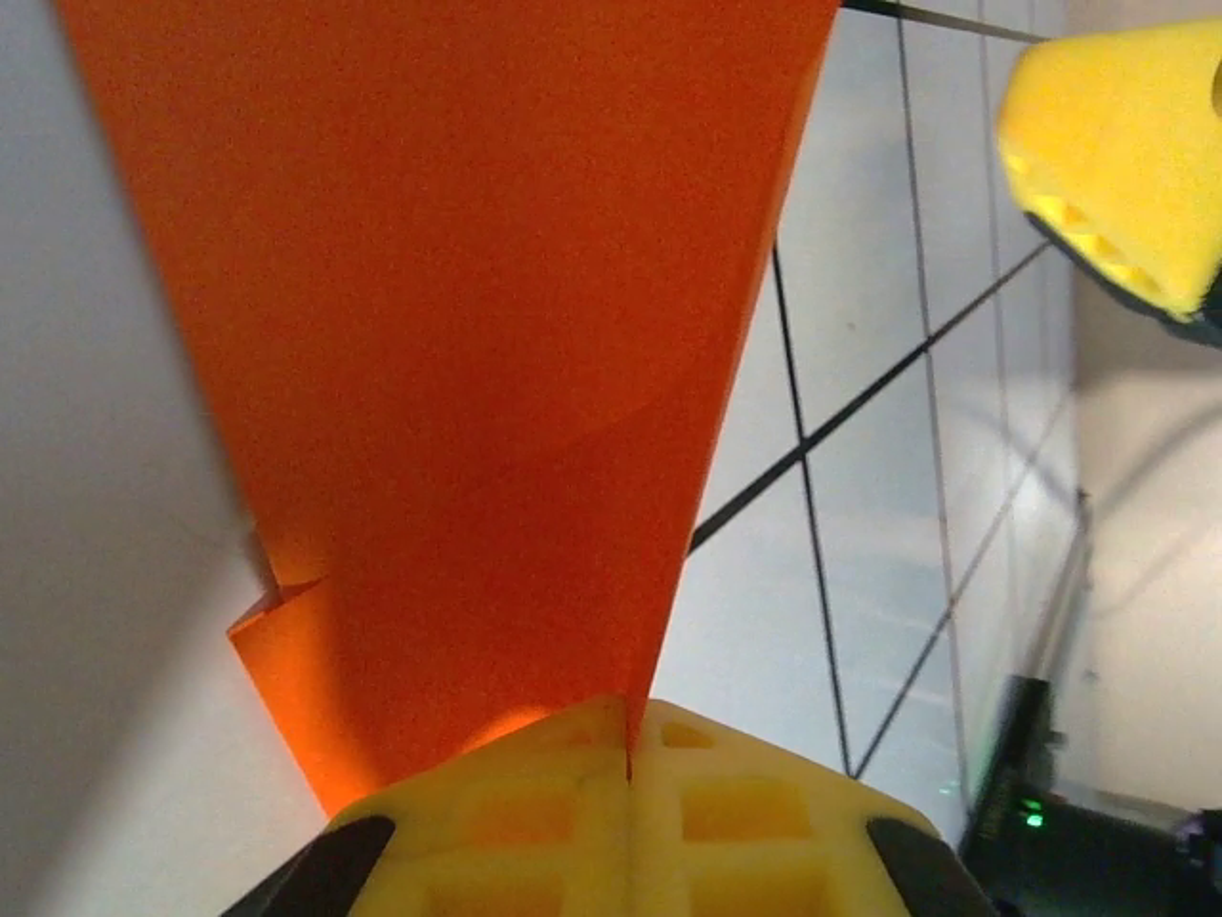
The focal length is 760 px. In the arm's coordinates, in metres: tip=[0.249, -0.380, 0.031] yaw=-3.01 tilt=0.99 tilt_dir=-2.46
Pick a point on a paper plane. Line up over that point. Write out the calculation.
Paper plane: pixel (461, 344)
Spot straight below the gripper: (531, 712)
Error right in the image ≈ -0.012 m
Error up in the image ≈ 0.049 m
Image right, in the arm's axes = (cos(yaw), sin(yaw)) = (cos(-3.01), sin(-3.01)) = (-0.991, -0.131)
Image up, in the arm's axes = (-sin(yaw), cos(yaw)) = (0.131, -0.991)
Move = error right · image right + error up · image up = -0.012 · (-0.991, -0.131) + 0.049 · (0.131, -0.991) = (0.018, -0.047) m
Goal = tip + move = (0.249, -0.380) + (0.018, -0.047) = (0.267, -0.427) m
Distance to move = √(0.018² + (-0.047)²) = 0.050 m
Lined up to begin with (within 0.02 m)? 0.050 ≥ 0.02, so no
